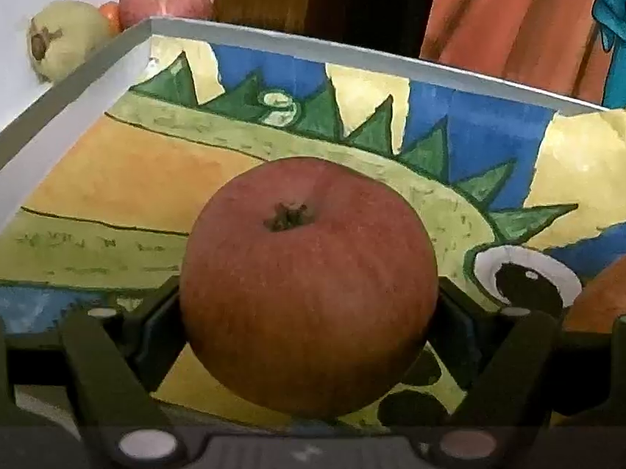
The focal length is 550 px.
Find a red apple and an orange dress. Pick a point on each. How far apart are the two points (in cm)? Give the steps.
Red apple: pixel (309, 269), depth ≈ 11.0 cm
Orange dress: pixel (509, 14), depth ≈ 59.9 cm
Offset across the image ≈ 30.4 cm
Depth offset = 59.9 − 11.0 = 48.9 cm
Total distance = √(offset across the image² + depth offset²) = √(30.4² + 48.9²) = 57.6 cm
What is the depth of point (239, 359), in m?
0.111
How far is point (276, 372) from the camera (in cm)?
10.9
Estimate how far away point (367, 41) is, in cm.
65.9
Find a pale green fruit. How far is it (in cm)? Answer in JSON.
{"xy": [68, 30], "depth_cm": 30.5}
